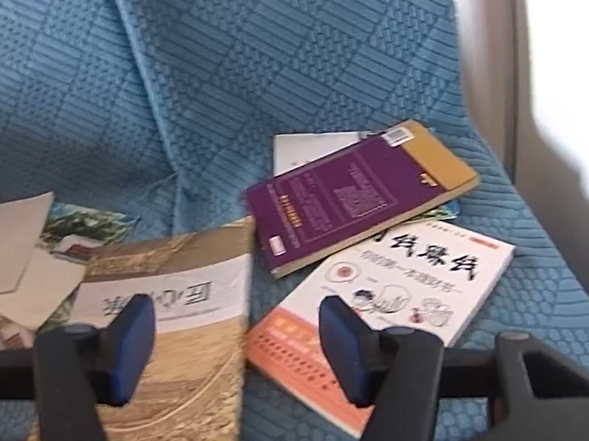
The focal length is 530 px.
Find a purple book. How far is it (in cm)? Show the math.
Position in the image: (333, 201)
Edge pixels: (257, 234), (450, 152)
Apparent size = √((450 − 257)² + (234 − 152)²) = 210 px
Physical size ≈ 21.3 cm
Distance from the camera = focal length × physical size / apparent size = 530 × 21.3 / 210 = 53.8 cm
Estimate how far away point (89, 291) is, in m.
0.526
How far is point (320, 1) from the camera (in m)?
0.525
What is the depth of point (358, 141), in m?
0.587
